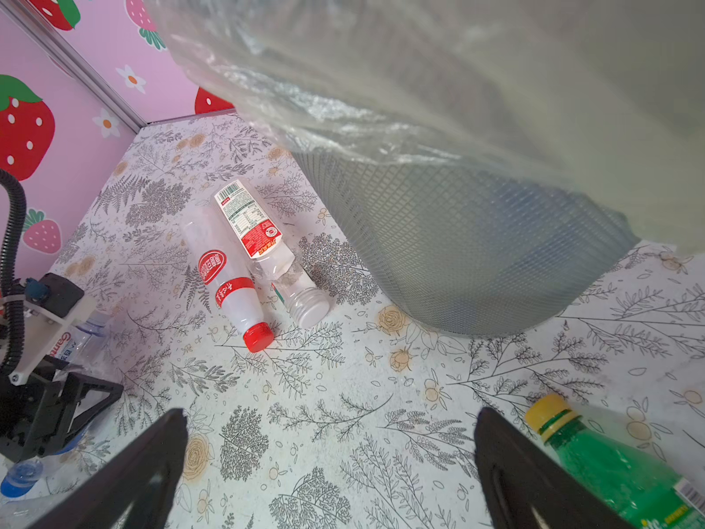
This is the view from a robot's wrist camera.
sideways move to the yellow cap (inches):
right: 6.3
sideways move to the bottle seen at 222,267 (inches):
left: 4.9
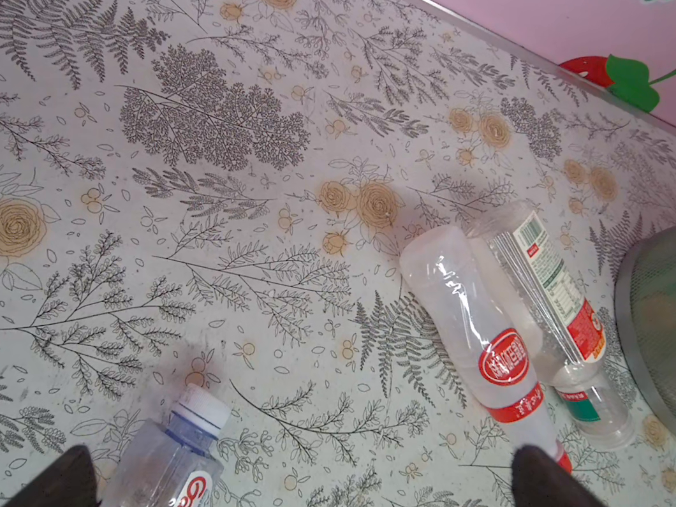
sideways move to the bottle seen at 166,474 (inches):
left: 3.0
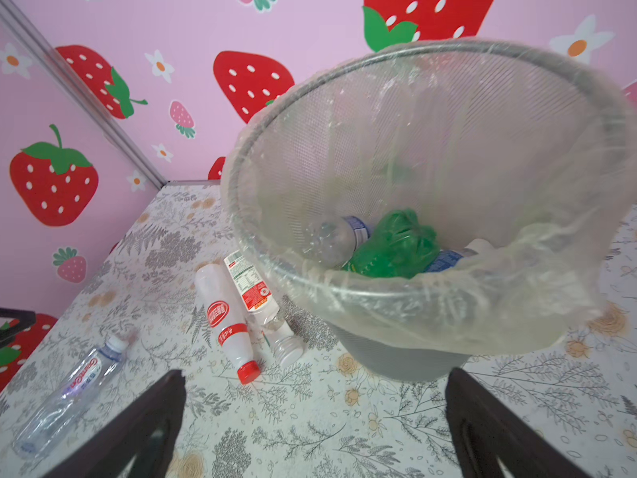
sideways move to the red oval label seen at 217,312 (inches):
left: 6.1
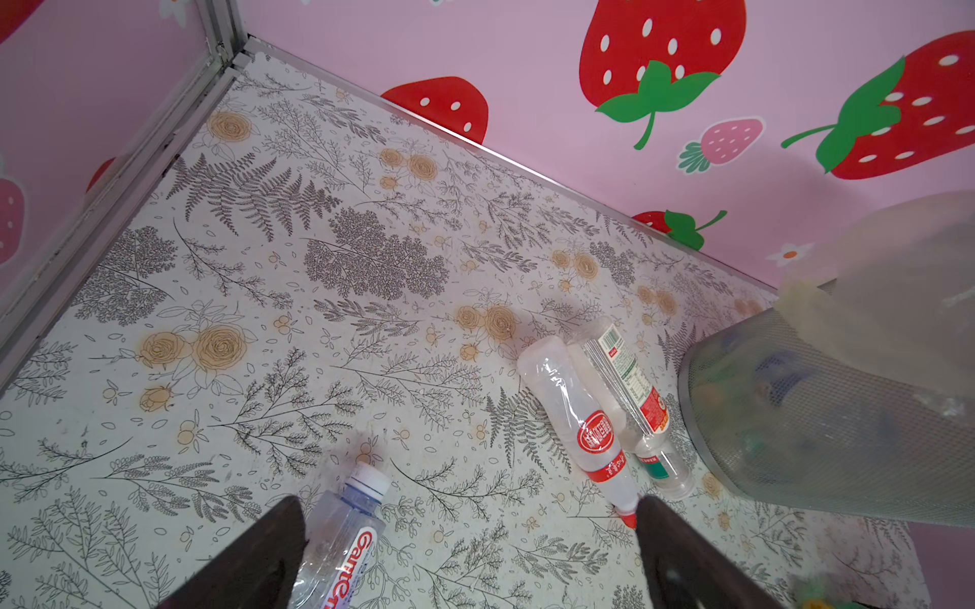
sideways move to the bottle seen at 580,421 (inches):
right: 4.3
